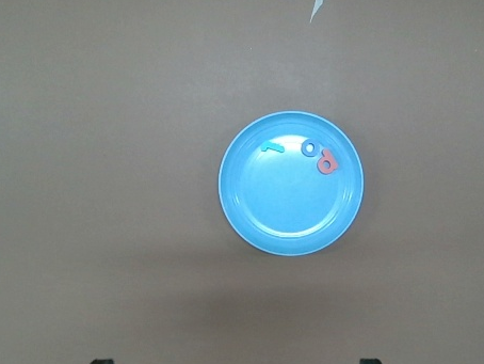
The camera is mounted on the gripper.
Operator: 0.09 metres wide hole, the blue plate pass or not
Robot: no
